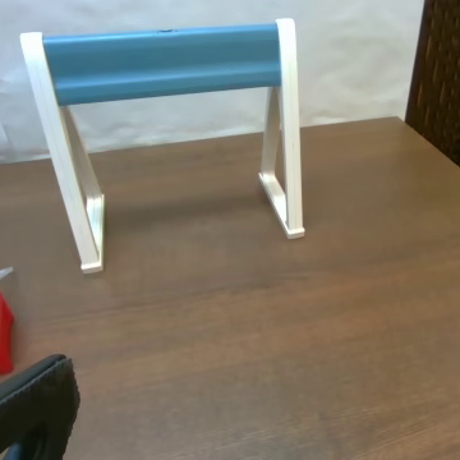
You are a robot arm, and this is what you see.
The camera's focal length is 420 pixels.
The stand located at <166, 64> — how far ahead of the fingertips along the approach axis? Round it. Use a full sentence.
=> Counting only the direction the gripper points, the stand located at <166, 64> is ahead of the jaw tips by 43 centimetres.
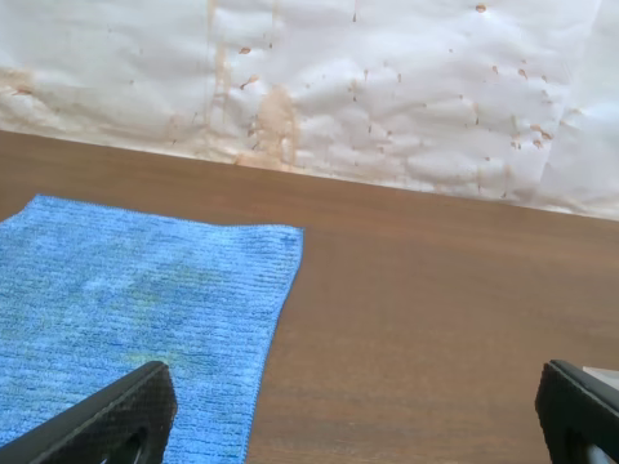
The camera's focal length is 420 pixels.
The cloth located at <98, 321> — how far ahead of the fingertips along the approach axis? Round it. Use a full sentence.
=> Counting only the direction the gripper points, the cloth located at <98, 321> is ahead of the jaw tips by 17 centimetres.
